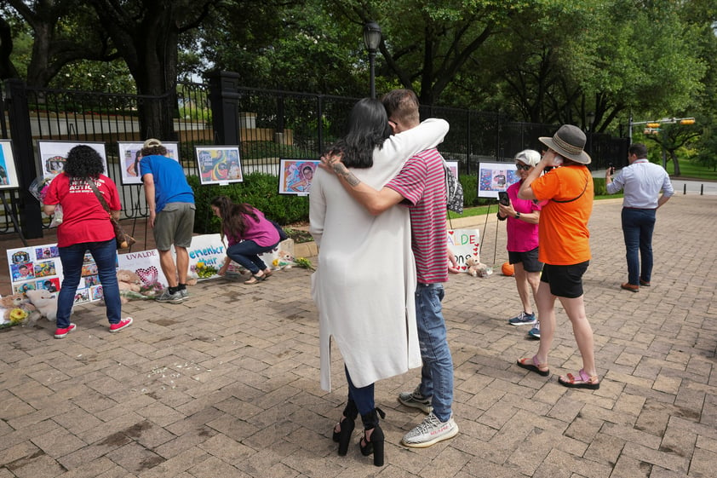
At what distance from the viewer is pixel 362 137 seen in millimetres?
2586

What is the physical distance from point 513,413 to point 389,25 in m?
19.9

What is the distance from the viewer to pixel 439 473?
2863mm

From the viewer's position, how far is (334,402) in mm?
3717

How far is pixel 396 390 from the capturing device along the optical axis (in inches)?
153

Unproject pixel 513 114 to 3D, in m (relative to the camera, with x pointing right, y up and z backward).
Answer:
(11.19, 8.95, -38.88)

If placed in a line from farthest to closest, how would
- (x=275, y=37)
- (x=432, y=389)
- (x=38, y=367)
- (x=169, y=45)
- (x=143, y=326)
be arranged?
(x=275, y=37) → (x=169, y=45) → (x=143, y=326) → (x=38, y=367) → (x=432, y=389)

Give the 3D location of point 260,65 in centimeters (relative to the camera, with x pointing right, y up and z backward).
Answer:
(-426, 760, -2361)

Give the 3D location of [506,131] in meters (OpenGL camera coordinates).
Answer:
(5.13, 3.72, -18.73)

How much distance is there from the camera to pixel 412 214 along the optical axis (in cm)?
282

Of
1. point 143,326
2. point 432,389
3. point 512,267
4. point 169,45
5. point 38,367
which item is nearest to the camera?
point 432,389

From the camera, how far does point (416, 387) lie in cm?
384

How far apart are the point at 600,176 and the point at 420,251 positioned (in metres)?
28.0

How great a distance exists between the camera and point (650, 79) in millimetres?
24172

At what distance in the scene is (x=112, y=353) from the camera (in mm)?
4707

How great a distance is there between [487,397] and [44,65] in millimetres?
19114

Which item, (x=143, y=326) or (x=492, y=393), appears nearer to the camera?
(x=492, y=393)

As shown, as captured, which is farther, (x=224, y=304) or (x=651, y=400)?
(x=224, y=304)

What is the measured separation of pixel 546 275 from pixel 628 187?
3.65 m

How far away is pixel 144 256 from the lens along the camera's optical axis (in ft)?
22.2

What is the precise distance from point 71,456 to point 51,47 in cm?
1975

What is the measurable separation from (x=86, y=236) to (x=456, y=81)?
2939cm

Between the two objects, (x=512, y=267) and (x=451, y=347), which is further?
(x=512, y=267)
